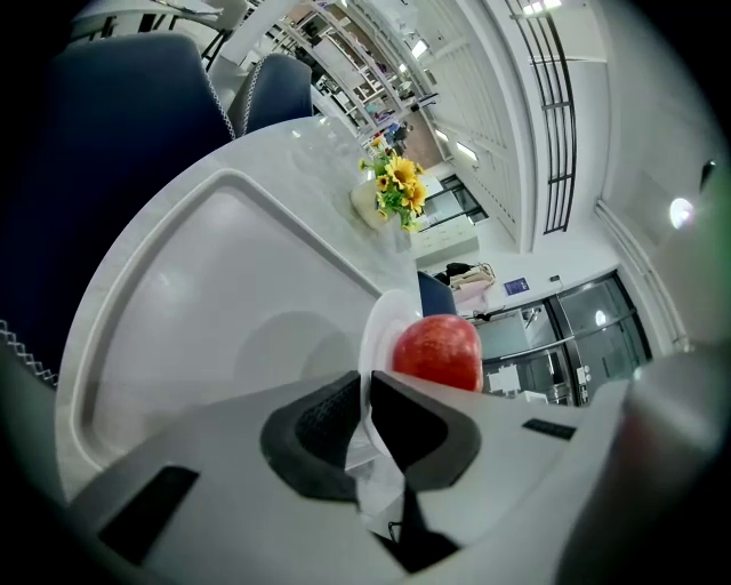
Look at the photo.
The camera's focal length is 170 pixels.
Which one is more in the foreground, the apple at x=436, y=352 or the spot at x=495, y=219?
Should be the apple at x=436, y=352.
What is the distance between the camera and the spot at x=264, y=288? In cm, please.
The spot at x=264, y=288 sits about 15.3 centimetres away.
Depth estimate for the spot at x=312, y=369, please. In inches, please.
It's 6.7 inches away.
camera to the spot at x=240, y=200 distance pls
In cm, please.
Maybe 14.7 centimetres.
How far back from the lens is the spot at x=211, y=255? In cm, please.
It's 11.7 centimetres away.
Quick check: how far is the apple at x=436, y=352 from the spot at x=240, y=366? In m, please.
Somewhere around 0.154 metres.
